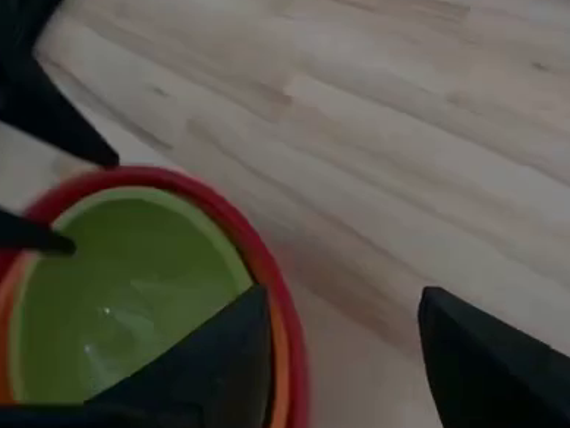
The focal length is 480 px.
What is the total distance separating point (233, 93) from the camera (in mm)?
414

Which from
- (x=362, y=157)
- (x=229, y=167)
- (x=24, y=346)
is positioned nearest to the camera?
(x=24, y=346)

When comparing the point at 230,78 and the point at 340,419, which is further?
the point at 230,78

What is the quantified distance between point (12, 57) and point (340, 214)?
0.22 metres

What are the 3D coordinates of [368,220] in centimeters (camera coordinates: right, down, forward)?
(6.0, 0.5, 33.7)

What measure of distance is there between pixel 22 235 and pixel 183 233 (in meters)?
0.11

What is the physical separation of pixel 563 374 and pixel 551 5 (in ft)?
1.12

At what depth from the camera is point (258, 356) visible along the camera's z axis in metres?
0.09

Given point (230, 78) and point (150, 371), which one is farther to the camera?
point (230, 78)

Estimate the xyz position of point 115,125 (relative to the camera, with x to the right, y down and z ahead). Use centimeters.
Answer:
(-16.3, -8.5, 46.1)

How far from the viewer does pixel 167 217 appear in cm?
28.1

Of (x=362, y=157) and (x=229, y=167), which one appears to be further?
(x=229, y=167)

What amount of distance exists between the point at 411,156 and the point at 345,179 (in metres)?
0.05

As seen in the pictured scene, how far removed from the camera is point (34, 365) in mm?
302

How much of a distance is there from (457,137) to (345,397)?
0.634 feet

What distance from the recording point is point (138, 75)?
18.36 inches

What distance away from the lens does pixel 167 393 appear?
0.06 m

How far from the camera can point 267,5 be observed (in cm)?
42.5

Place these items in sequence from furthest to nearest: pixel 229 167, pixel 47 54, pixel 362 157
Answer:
pixel 47 54 > pixel 229 167 > pixel 362 157

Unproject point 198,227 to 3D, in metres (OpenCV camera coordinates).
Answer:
(-0.048, 0.008, 0.268)

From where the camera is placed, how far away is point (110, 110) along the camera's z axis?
18.44 inches

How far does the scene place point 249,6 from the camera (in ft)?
1.42

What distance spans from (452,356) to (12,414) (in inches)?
2.83
